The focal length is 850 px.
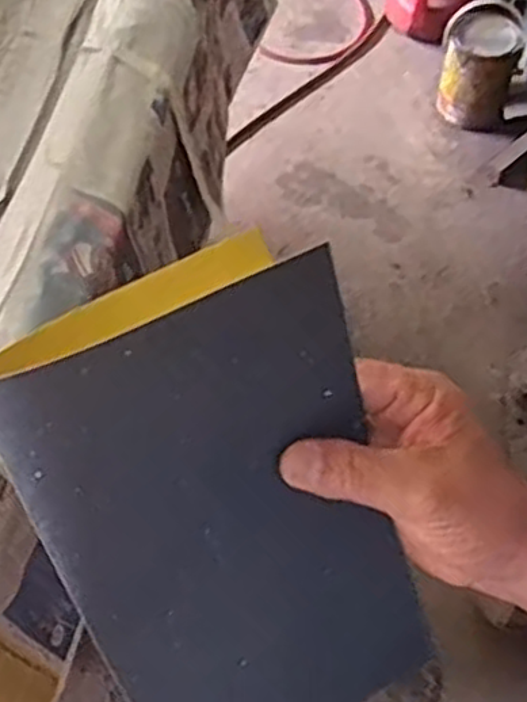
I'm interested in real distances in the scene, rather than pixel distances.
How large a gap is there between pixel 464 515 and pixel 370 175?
1796 millimetres

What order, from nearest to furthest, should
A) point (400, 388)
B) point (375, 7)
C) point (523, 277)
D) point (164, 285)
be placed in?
point (164, 285) → point (400, 388) → point (523, 277) → point (375, 7)

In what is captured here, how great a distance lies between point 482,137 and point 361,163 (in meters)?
0.309

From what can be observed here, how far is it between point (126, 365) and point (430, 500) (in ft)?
0.425

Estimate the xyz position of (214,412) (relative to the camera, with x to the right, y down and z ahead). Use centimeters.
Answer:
(-1.9, 2.4, 33.3)

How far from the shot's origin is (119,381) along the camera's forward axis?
0.311 metres

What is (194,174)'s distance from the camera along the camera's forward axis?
1.080 metres

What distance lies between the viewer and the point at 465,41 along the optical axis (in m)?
2.093

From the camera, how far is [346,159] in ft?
6.851

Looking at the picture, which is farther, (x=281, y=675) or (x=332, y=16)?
(x=332, y=16)

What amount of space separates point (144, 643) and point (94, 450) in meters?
0.089

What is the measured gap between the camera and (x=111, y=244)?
83.7 centimetres

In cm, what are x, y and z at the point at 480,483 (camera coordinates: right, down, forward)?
(9.0, 5.5, 34.3)

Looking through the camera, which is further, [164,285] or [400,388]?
[400,388]

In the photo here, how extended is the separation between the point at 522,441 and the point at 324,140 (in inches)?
36.49

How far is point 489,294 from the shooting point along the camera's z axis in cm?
184.5

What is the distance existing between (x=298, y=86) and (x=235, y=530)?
2062mm

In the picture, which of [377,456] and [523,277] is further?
[523,277]

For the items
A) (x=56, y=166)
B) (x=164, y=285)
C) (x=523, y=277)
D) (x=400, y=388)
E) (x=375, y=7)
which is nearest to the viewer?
(x=164, y=285)

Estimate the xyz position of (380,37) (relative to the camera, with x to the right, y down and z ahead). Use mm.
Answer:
(313, -832, 2336)

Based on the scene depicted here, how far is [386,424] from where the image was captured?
14.24 inches

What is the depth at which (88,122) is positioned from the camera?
0.875 m

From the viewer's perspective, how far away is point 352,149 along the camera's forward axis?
2.110 meters
